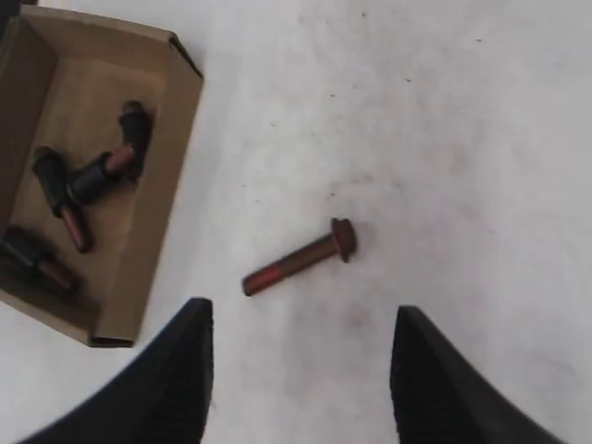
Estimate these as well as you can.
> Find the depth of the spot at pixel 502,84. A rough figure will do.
~9 inches
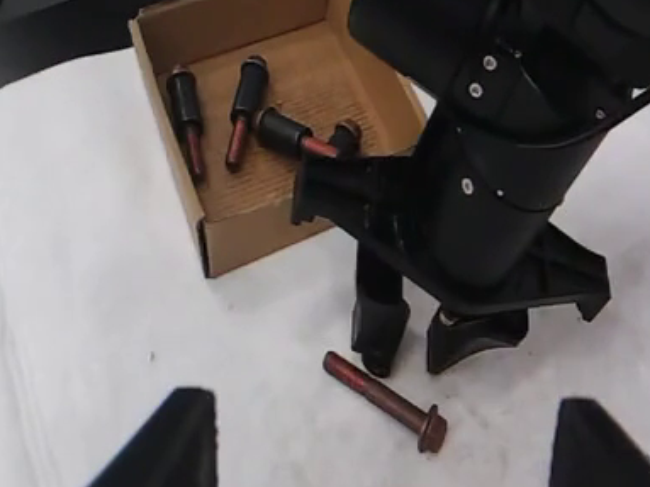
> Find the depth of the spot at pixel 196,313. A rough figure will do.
~17 inches
